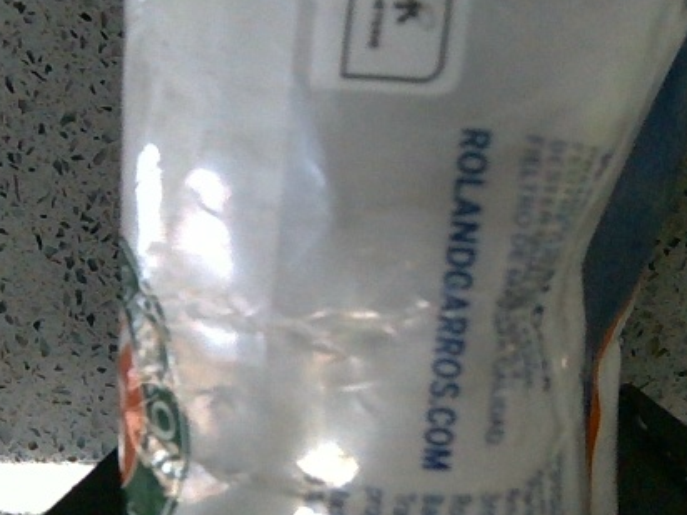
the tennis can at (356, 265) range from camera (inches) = 2.5
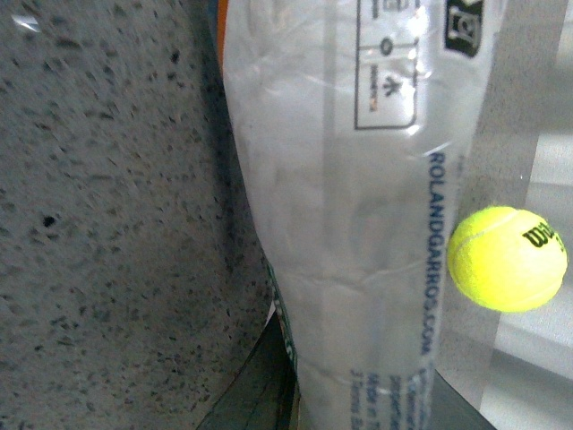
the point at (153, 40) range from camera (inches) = 3.6
